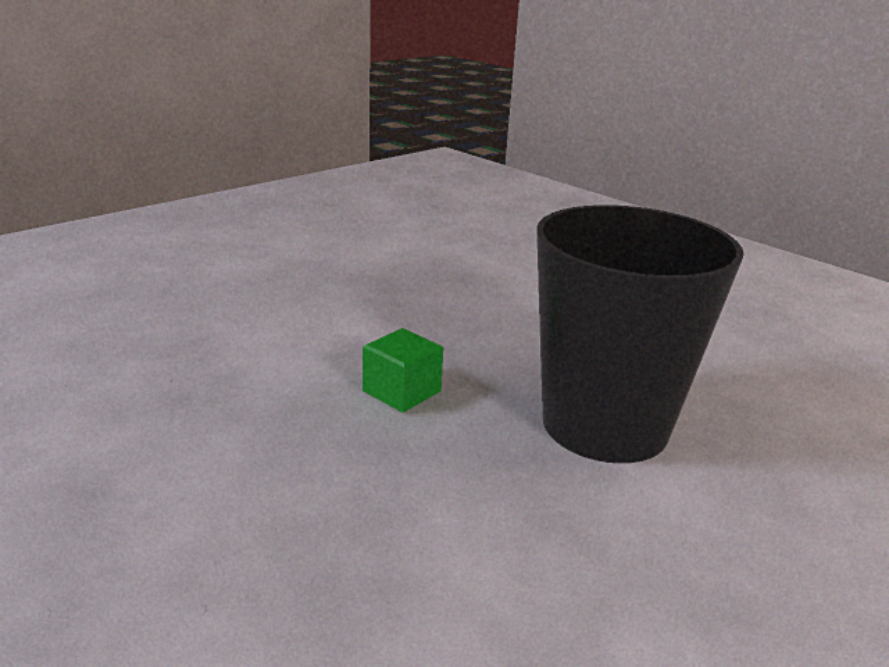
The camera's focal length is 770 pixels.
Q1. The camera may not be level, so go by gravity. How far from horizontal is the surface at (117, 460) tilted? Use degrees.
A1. 0°.

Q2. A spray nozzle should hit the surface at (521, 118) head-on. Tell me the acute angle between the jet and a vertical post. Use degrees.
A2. 90°.

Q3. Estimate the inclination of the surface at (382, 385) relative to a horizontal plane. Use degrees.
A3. 90°.

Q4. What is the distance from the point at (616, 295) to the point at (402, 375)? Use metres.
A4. 0.120 meters.

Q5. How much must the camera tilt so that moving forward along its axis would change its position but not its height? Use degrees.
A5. 28°.

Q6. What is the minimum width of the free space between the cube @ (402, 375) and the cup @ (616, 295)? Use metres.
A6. 0.051 meters.

